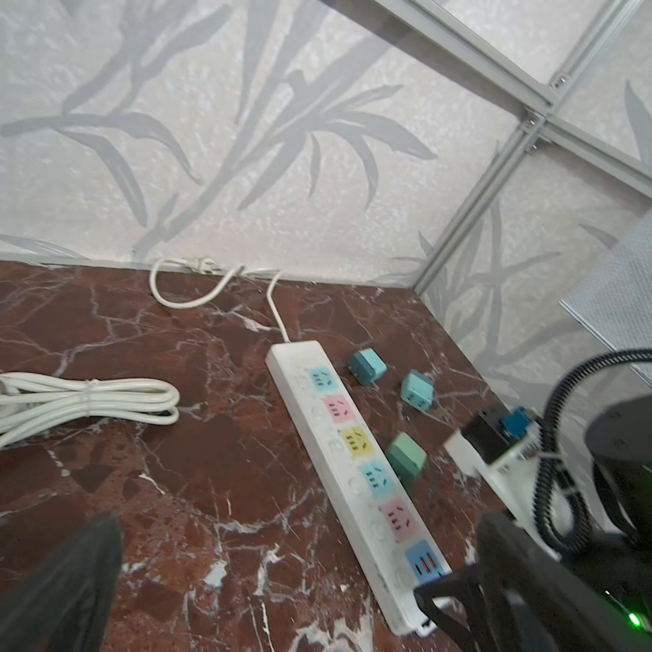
Q: If image x increased to the left instead, would the x of the power strip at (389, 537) minus the x of the marble be positive or negative?
A: negative
Q: With zero at the image's left edge, would a horizontal ruler reading at the marble exceed one at the power strip?
A: no
